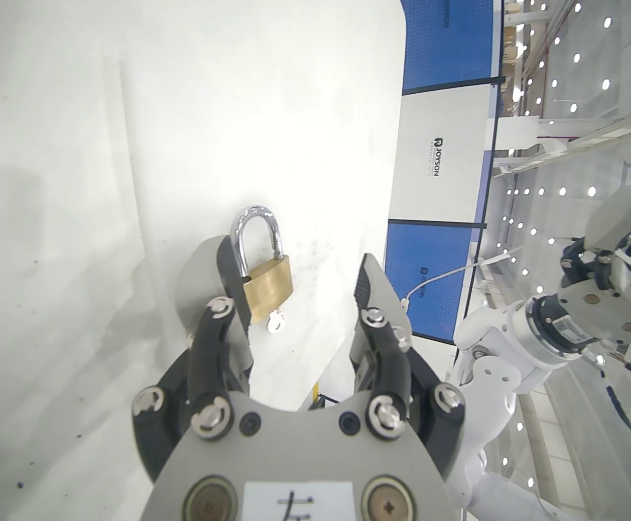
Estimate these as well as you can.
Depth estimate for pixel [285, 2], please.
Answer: 14.4 cm
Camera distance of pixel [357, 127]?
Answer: 28.5 cm
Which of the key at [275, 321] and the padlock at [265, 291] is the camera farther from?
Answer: The key
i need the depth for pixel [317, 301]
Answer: 27.3 cm
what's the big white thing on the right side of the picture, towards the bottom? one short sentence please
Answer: it's a white robot arm.
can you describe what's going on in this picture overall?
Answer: a grey and black two-fingered gripper is reaching over a white surface, with a padlock close to its left finger. blue and white panels stand past the edge of the surface, and there's a white robot arm off to the right. the background looks like a big indoor space with lots of small ceiling lights, and the view is turned sideways.
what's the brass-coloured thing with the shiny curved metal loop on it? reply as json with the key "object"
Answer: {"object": "padlock"}
